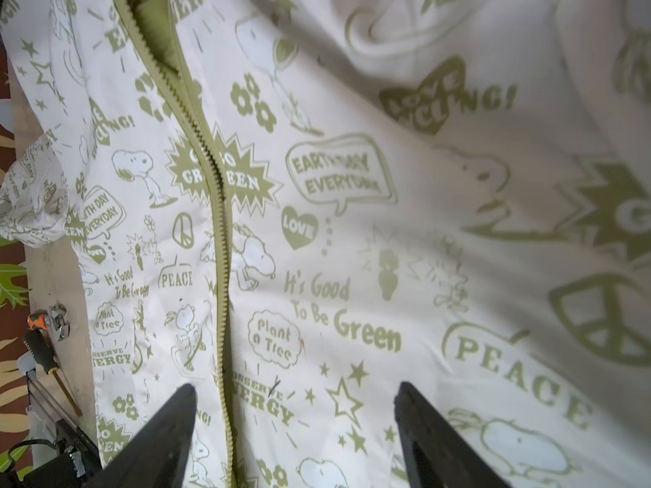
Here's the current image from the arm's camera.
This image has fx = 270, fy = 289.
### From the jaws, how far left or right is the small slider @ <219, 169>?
5.7 centimeters left

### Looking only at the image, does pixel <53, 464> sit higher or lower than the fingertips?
lower

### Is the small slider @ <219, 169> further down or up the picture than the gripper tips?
up

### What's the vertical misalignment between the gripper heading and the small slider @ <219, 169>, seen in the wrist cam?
4.2 centimeters up

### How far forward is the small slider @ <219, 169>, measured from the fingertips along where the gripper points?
14.4 centimeters

